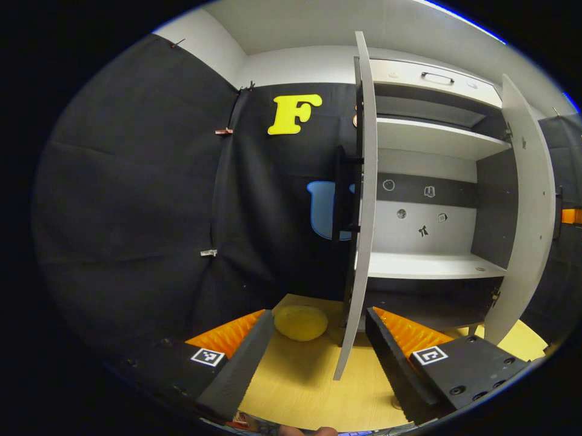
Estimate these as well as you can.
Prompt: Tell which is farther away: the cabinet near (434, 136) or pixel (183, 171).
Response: pixel (183, 171)

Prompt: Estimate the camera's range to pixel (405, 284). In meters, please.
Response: 0.622m

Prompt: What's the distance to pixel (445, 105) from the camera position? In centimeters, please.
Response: 39.4cm

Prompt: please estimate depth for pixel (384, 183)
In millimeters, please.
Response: 654mm

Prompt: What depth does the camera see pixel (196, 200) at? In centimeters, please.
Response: 85.0cm

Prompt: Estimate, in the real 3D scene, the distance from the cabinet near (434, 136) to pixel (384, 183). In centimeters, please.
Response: 28.2cm

